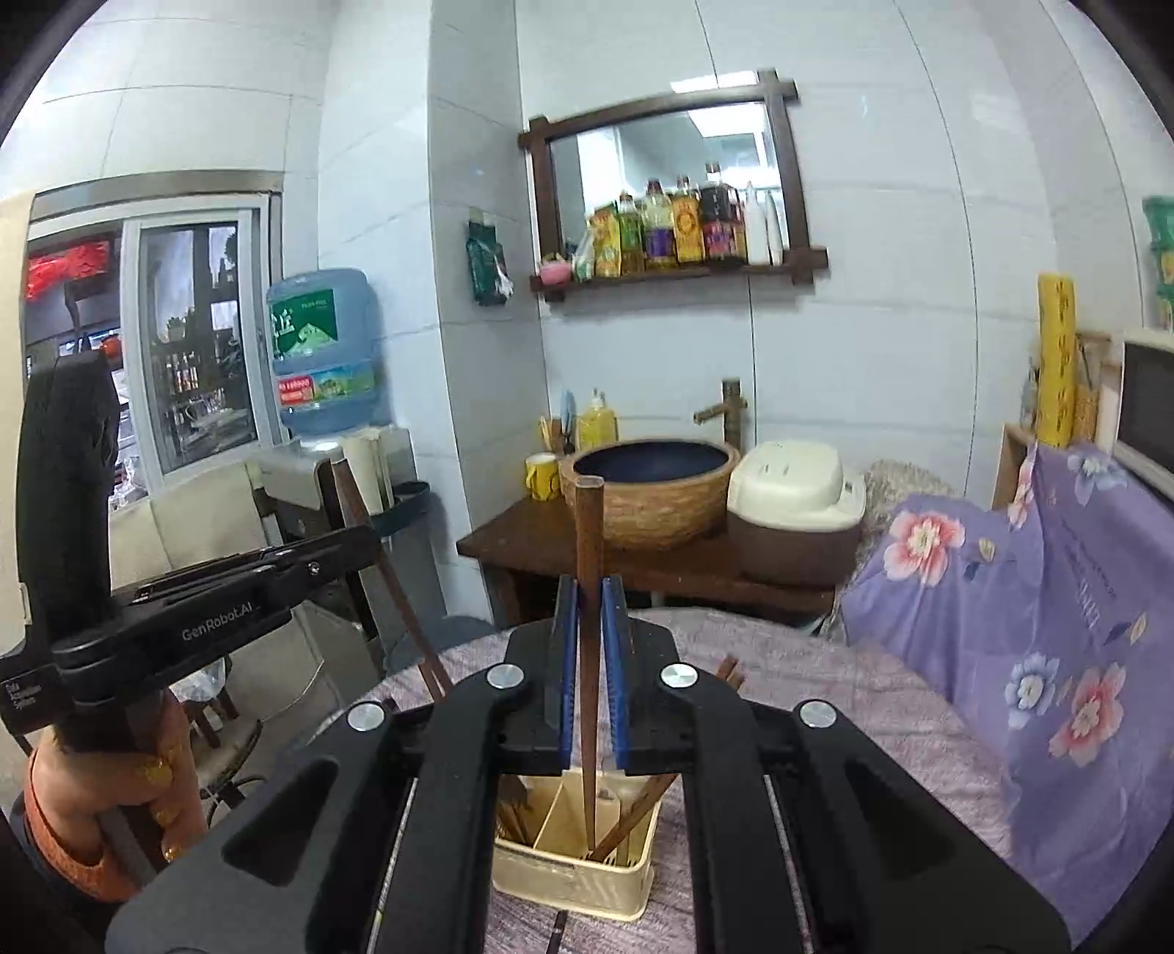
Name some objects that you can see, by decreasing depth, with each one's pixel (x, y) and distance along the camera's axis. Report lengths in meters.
yellow soap bottle: [597, 426], 1.196 m
yellow mug: [542, 483], 1.193 m
wood framed mirror: [581, 163], 1.050 m
brass faucet: [733, 403], 0.999 m
cooking oil bottle: [630, 224], 0.972 m
cooking oil bottle: [657, 211], 0.940 m
cooking oil bottle: [689, 242], 0.925 m
blue water jug: [325, 351], 0.842 m
round wash basin: [660, 493], 0.786 m
white and brown container: [796, 514], 0.614 m

